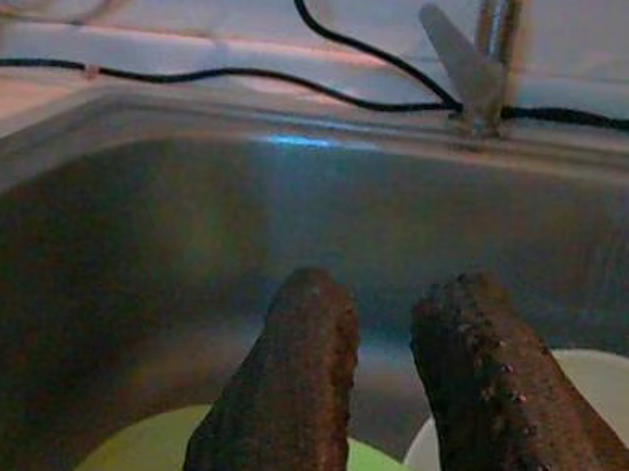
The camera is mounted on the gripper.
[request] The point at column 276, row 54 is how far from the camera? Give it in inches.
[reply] Roughly 19.7 in
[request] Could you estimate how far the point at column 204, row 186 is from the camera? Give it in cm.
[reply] Roughly 43.0 cm
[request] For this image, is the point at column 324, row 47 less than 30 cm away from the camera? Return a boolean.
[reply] False
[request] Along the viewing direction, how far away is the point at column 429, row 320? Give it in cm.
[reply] Roughly 9.7 cm
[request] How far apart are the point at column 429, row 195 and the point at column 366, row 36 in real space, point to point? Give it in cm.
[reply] Roughly 13.9 cm
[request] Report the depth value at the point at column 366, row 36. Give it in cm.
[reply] Roughly 48.2 cm
